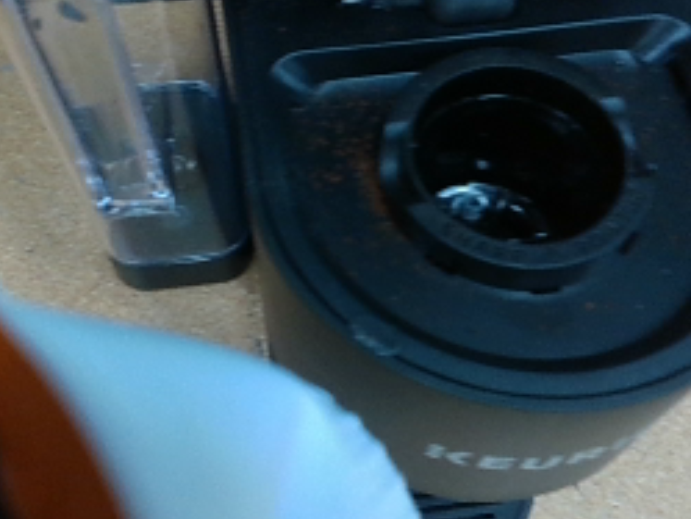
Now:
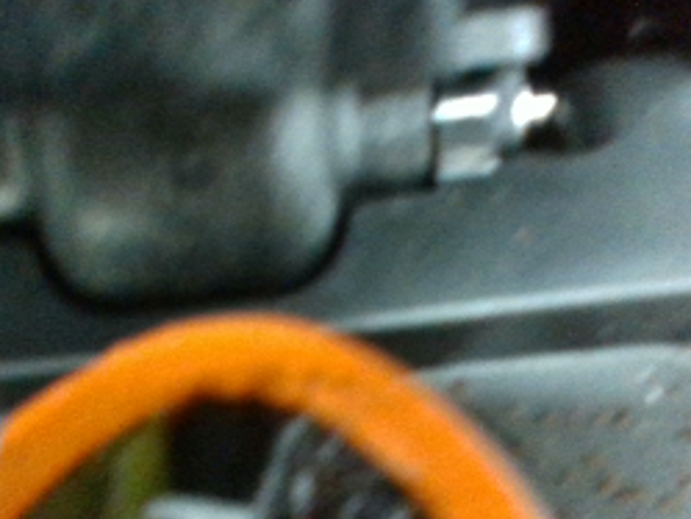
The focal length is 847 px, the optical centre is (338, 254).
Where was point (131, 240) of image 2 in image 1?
[463, 3]
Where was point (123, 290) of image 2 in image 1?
[458, 21]
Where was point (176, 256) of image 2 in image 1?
[476, 9]
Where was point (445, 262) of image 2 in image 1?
[555, 14]
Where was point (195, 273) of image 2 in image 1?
[481, 15]
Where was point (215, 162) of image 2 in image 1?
out of view
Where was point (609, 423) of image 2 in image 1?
[607, 73]
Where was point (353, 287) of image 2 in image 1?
[527, 21]
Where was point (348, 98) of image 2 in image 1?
out of view
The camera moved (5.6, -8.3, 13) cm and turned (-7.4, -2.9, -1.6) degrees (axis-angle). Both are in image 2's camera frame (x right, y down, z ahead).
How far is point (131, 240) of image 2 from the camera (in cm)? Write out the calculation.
In image 1: (463, 3)
Lens distortion: small
With the camera's turn undone = (463, 3) rotated by (7.4, 2.9, 1.6) degrees = (523, -120)
Shift in x = 523 - 131 = 392 px
Pixels from centre = 523 - 338 = 185 px
Depth = (focal length · move right - pixels from centre · move ahead) / shift = (847 · 5.6 - 185 · 13) / 392 = (4743.2 - 2405) / 392 = 2338.2 / 392 = 6.0 cm
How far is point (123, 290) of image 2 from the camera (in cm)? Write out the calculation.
In image 1: (458, 21)
Lens distortion: small
With the camera's turn undone = (458, 21) rotated by (7.4, 2.9, 1.6) degrees = (517, -100)
Shift in x = 517 - 123 = 394 px
Pixels from centre = 517 - 338 = 179 px
Depth = (focal length · move right - pixels from centre · move ahead) / shift = (847 · 5.6 - 179 · 13) / 394 = (4743.2 - 2327) / 394 = 2416.2 / 394 = 6.1 cm
